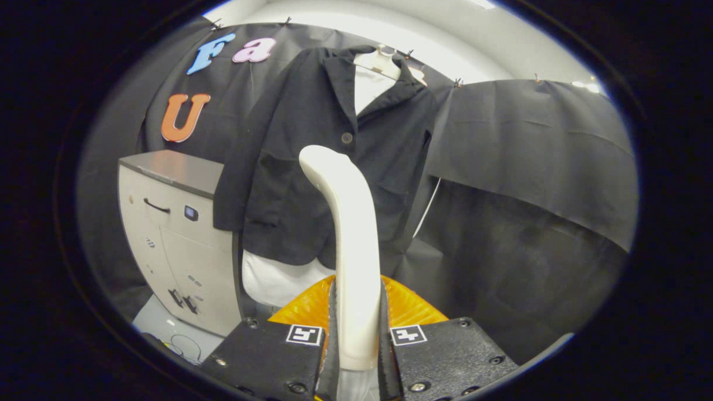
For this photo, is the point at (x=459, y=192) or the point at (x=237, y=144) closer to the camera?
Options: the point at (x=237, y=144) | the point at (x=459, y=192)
the point at (x=237, y=144)
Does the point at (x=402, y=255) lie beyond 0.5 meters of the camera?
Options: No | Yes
Yes
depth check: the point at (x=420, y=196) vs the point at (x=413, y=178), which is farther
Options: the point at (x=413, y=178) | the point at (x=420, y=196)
the point at (x=420, y=196)
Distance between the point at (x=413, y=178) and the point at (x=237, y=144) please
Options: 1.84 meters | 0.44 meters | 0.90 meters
0.44 meters
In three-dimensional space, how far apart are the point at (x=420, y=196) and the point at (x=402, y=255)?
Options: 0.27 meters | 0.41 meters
0.41 meters
